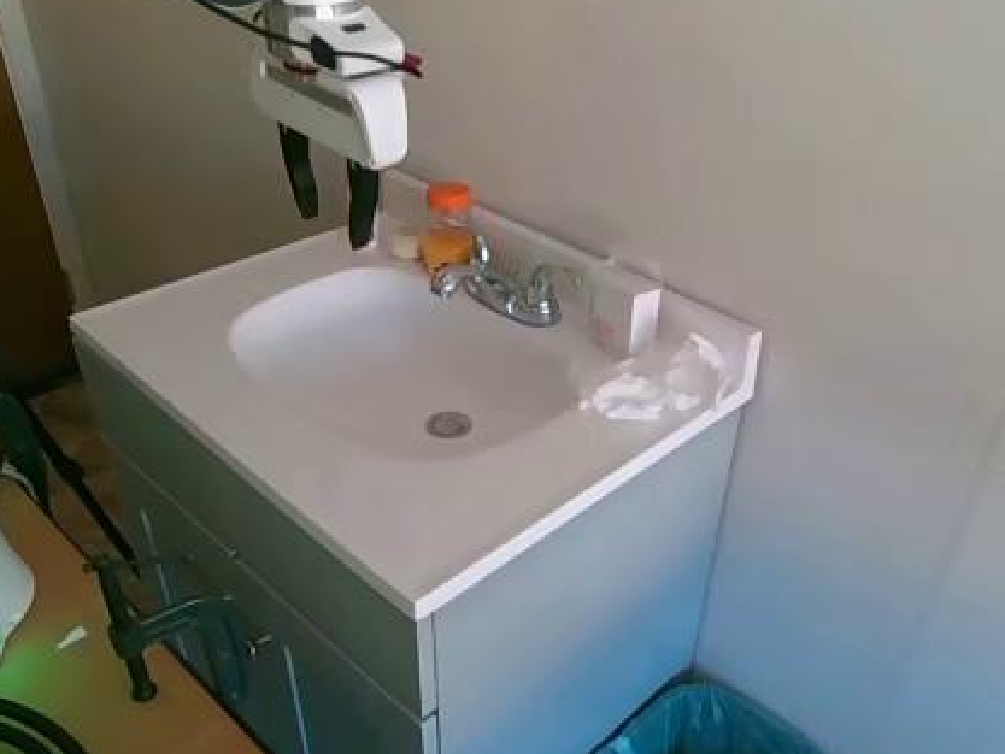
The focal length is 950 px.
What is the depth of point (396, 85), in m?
0.802
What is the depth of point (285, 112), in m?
0.883
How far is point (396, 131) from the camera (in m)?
0.814
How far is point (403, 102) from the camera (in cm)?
81.0
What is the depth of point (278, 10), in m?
0.782
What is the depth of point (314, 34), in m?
0.775
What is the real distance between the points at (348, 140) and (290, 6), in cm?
11.4
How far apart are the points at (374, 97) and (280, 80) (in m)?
0.139
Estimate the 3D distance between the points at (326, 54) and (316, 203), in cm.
20.6
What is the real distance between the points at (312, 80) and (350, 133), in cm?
6.5
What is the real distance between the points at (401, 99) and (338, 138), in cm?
7.1
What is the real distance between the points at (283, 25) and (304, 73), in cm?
4.4
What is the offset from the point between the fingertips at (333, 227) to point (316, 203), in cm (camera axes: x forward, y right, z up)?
2.1, -2.2, 2.9
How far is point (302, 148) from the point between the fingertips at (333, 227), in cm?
8.0
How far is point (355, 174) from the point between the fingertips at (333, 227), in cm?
9.7
